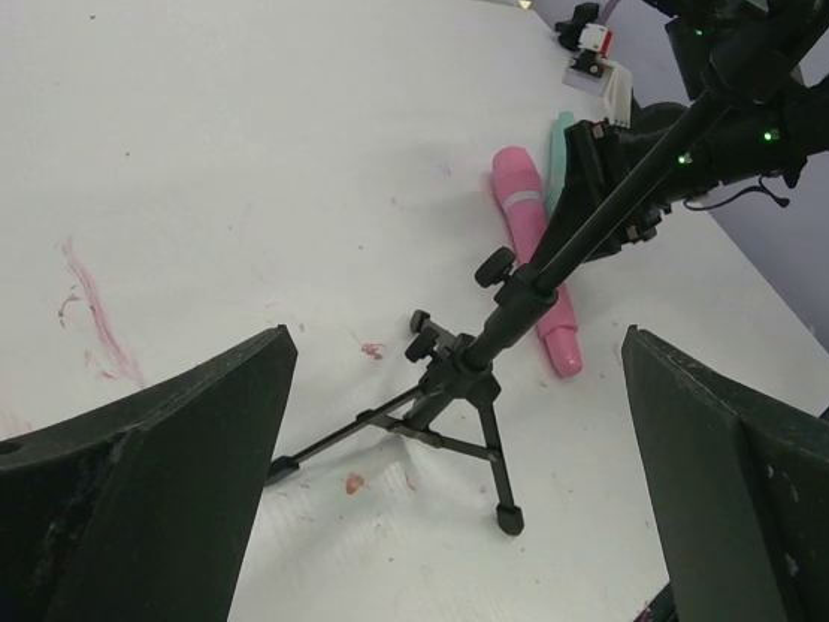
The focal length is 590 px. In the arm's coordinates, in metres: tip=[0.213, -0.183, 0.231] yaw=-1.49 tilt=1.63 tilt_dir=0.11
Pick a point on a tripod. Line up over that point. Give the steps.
Tripod: at (463, 383)
Spot straight below the gripper: (262, 575)
Offset right in the picture ≈ 0.064 m
Offset up in the picture ≈ 0.078 m
Picture right, in the arm's axes = (cos(yaw), sin(yaw)) = (cos(-1.49), sin(-1.49)) = (0.081, -0.997)
Picture up, in the arm's axes = (-sin(yaw), cos(yaw)) = (0.997, 0.081)
Move = offset right × picture right + offset up × picture up = 0.064 × (0.081, -0.997) + 0.078 × (0.997, 0.081) = (0.083, -0.057) m
New position = tip + move = (0.213, -0.183) + (0.083, -0.057) = (0.296, -0.240) m
Length of the move = √(0.083² + (-0.057)²) = 0.101 m
Lined up already (within 0.02 m)? 0.101 ≥ 0.02, so no
